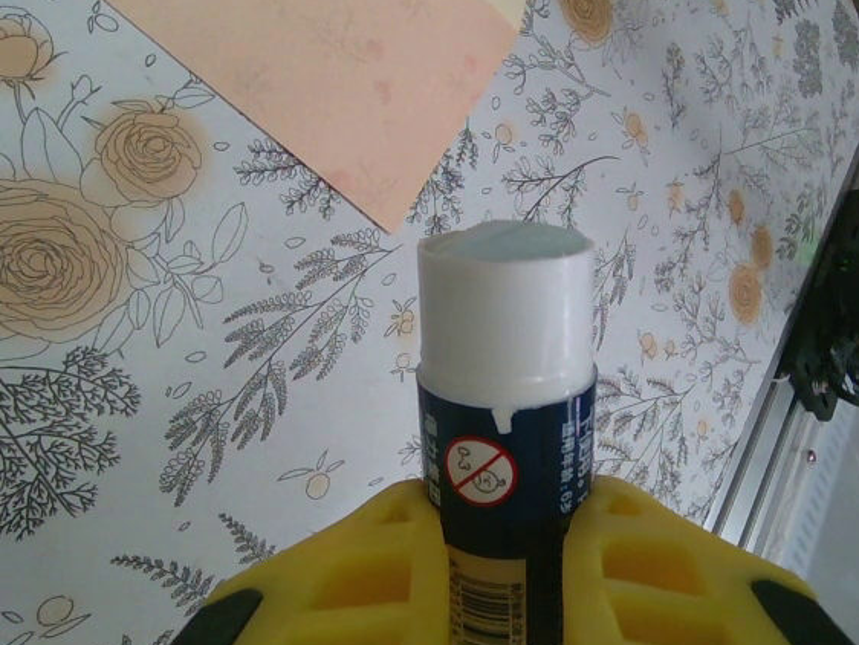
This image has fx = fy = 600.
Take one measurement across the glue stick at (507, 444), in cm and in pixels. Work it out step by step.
Physical size ≈ 2.2 cm
Opposite edges: (424, 444), (592, 444)
Size in pixels = 592 - 424 = 168 px
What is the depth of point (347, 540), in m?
0.075
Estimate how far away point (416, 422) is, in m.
0.223
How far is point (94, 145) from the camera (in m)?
0.164
